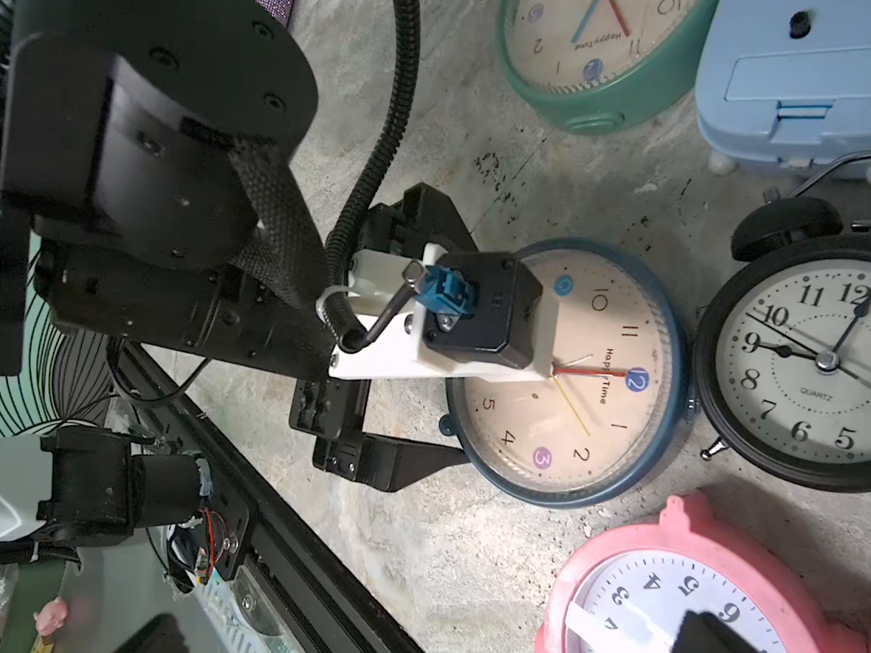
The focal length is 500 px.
(1) Which way, right or left, would the pink clock near column 642, row 615 travel in the picture if someone kicked it straight at the black twin-bell clock near column 842, row 366?
Solution: right
(2) Seen through the back of a slide of this image, which side holds the pink clock near column 642, row 615, left or right?
Solution: left
